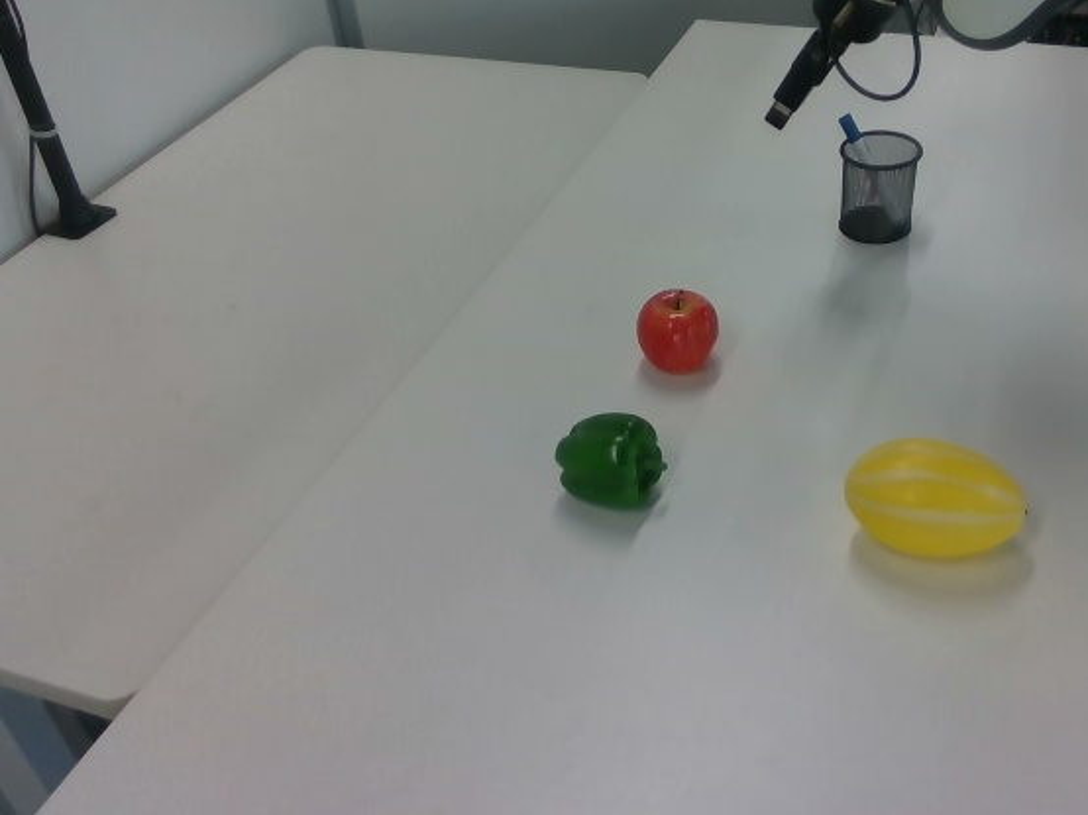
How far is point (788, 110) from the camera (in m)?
1.179
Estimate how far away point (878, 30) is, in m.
1.122
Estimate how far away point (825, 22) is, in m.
1.120
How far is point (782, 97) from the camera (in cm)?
115.0
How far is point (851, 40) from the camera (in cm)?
112.3
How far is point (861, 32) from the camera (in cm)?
111.5
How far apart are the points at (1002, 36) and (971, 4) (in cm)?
3.8
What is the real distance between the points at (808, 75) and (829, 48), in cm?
3.4
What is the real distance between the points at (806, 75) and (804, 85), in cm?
1.0
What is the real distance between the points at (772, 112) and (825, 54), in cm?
8.2
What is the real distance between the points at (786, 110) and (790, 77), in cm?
5.0
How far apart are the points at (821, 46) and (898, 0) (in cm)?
9.1
